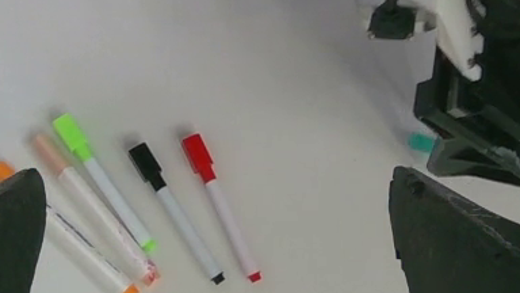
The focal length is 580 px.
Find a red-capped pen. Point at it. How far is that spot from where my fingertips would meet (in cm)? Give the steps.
Where the fingertips would meet: pixel (217, 179), depth ≈ 14.9 cm
Red-capped pen: pixel (194, 147), depth ≈ 39.5 cm
Ahead = object depth - fingertip depth = 39.5 - 14.9 = 24.6 cm
Right of the fingertips ≈ -1.8 cm
Down from the fingertips ≈ 0.8 cm
Total distance = √(ahead² + right² + down²) = √(24.6² + (-1.8)² + 0.8²) = 24.7 cm
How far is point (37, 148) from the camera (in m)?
0.384
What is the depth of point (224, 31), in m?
0.444
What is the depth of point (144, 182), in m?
0.389
